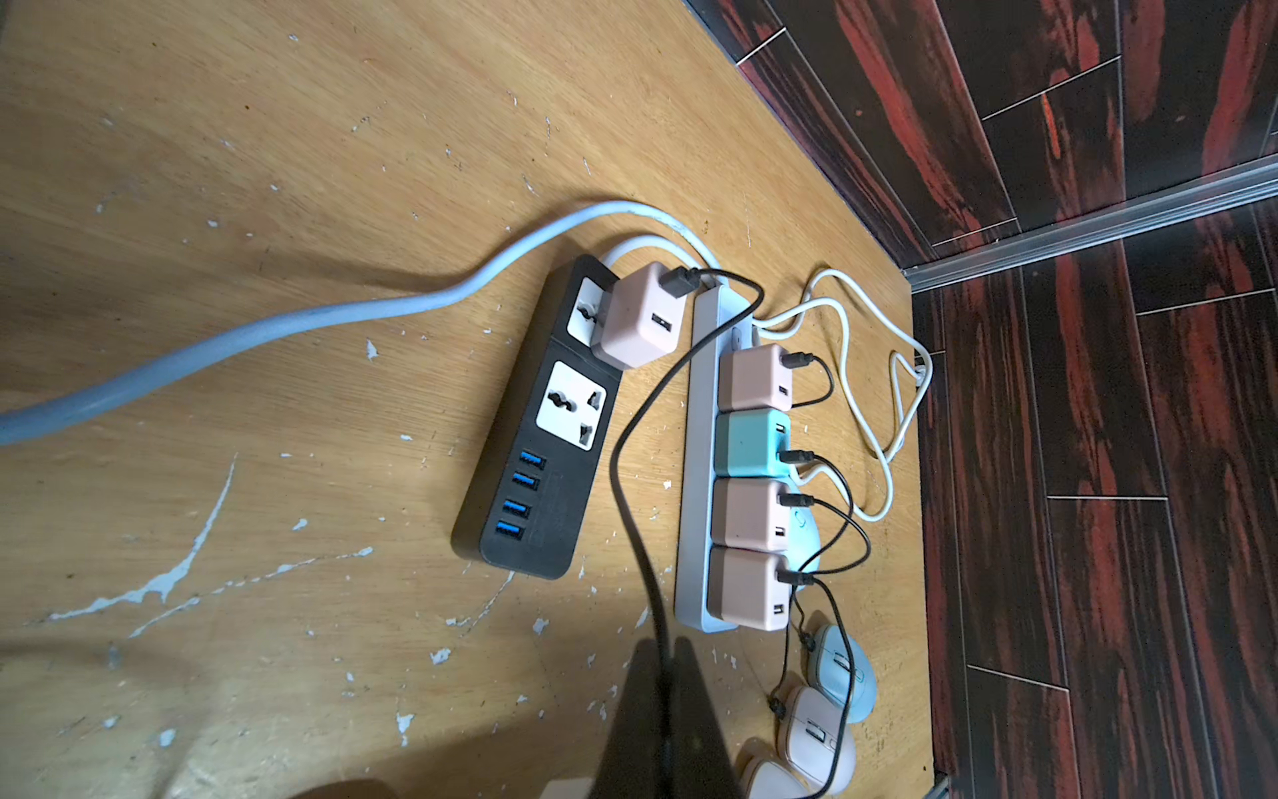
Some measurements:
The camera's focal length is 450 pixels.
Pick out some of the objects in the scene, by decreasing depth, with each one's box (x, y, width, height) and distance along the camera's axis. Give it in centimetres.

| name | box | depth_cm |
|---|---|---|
| white cable | [754, 269, 179, 252] | 45.6 |
| blue computer mouse | [807, 625, 70, 98] | 40.0 |
| white computer mouse | [777, 686, 79, 108] | 36.3 |
| white power strip | [674, 285, 145, 348] | 33.3 |
| pink USB charger | [718, 344, 75, 68] | 29.6 |
| teal USB charger | [714, 408, 77, 69] | 28.7 |
| pink USB charger | [712, 478, 80, 75] | 27.8 |
| pink USB charger | [708, 546, 81, 85] | 26.9 |
| pink USB charger | [592, 262, 96, 108] | 20.7 |
| black power strip | [451, 255, 171, 324] | 20.6 |

